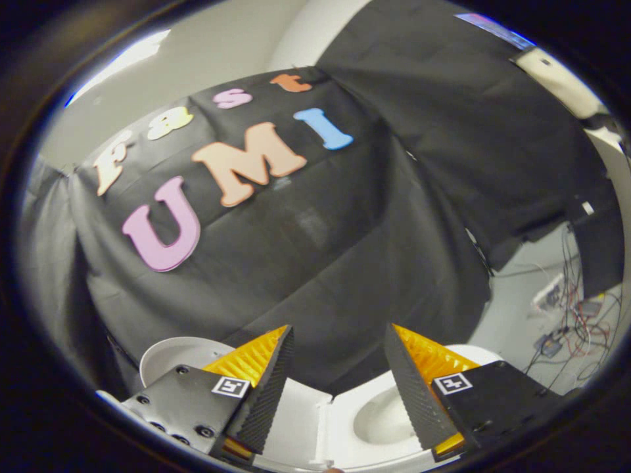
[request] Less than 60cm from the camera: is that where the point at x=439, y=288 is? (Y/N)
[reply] N.
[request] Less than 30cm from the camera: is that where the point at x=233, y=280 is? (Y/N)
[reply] N.
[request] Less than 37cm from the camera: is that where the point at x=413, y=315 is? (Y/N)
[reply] N.
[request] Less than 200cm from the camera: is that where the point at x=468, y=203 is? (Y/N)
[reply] Y.
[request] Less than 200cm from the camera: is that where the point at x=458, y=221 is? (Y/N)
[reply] Y.
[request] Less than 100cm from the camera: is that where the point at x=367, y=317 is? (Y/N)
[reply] Y.
